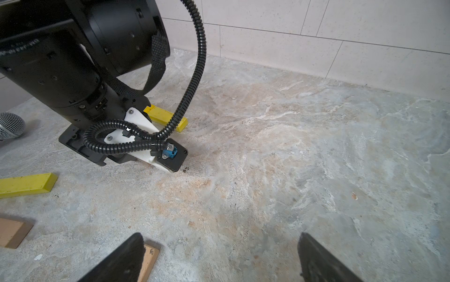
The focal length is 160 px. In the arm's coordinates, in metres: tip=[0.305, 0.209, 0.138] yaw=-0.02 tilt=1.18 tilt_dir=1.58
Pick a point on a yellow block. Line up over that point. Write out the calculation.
Yellow block: pixel (31, 184)
Spot straight below the gripper: (225, 268)
Error right in the picture ≈ -0.317 m
Error up in the picture ≈ 0.103 m
Picture right, in the arm's axes = (cos(yaw), sin(yaw)) = (cos(-0.02), sin(-0.02)) = (1.000, -0.020)
Picture up, in the arm's axes = (-sin(yaw), cos(yaw)) = (0.020, 1.000)
Move = error right * picture right + error up * picture up = -0.317 * (1.000, -0.020) + 0.103 * (0.020, 1.000) = (-0.315, 0.109) m
Goal = tip + move = (0.305, 0.209) + (-0.315, 0.109) = (-0.010, 0.318) m
Distance to move = sqrt((-0.315)^2 + 0.109^2) = 0.333 m
Lined up to begin with (within 0.02 m)? 0.333 >= 0.02, so no
